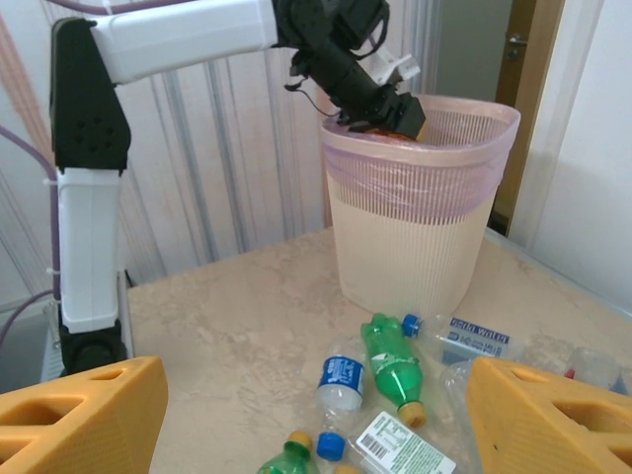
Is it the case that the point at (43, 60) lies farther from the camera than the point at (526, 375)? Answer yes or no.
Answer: Yes
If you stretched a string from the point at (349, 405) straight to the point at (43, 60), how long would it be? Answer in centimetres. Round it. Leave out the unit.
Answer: 67
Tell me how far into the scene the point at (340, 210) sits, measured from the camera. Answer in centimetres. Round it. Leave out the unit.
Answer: 58
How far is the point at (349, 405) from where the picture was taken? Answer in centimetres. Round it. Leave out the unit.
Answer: 46
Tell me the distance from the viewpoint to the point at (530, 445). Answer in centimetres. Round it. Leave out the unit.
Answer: 7
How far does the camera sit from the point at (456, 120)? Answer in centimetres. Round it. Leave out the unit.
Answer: 65
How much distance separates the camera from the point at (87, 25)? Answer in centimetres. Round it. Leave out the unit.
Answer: 33
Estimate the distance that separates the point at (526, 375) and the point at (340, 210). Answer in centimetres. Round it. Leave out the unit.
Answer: 50
